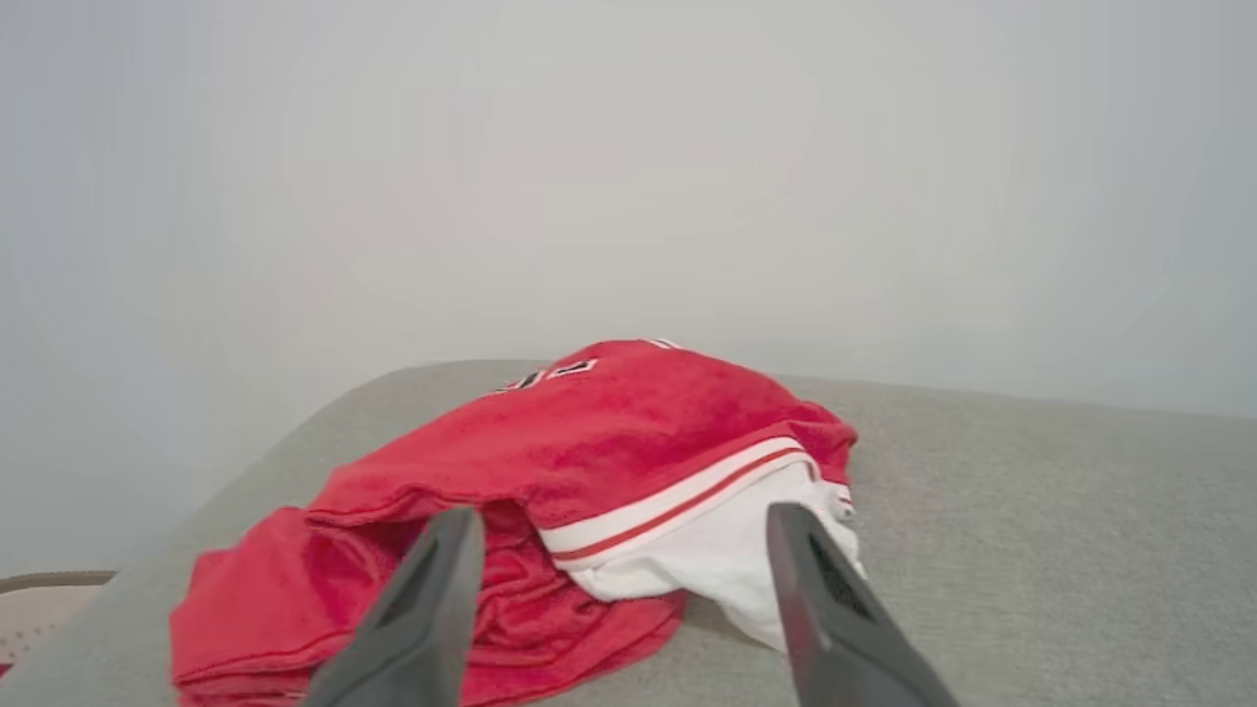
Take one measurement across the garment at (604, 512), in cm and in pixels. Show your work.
Real span ≈ 28.2 cm
Edges: (177, 608), (845, 459)
Span in pixels = √((845 - 177)² + (608 - 459)²) = 684 px
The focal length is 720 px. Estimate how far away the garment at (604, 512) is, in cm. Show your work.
Distance from the camera = focal length × real span / span in pixels = 720 × 28.2 / 684 = 29.7 cm
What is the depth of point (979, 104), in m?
0.52
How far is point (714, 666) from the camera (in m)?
0.26
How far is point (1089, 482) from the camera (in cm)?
35.1
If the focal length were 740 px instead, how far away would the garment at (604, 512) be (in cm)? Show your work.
Distance from the camera = focal length × real span / span in pixels = 740 × 28.2 / 684 = 30.5 cm
